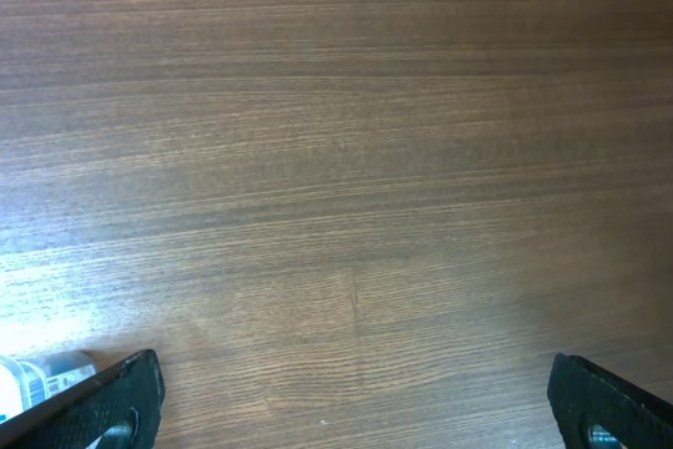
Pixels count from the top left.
Is the fingertip distance to the container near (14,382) shorter than 0.18m?
Answer:
Nope
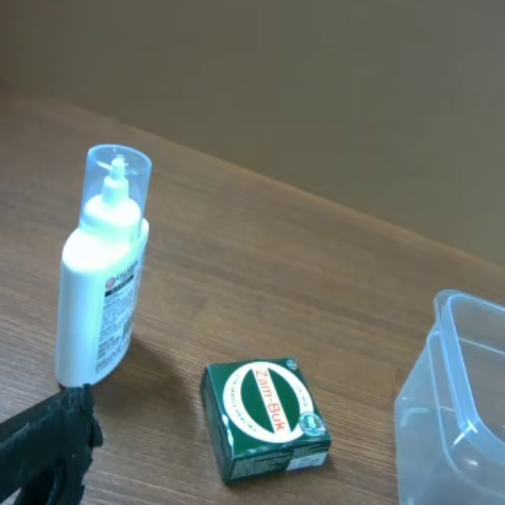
Is the fingertip distance to the white bottle shorter than 0.09m?
Answer:
Nope
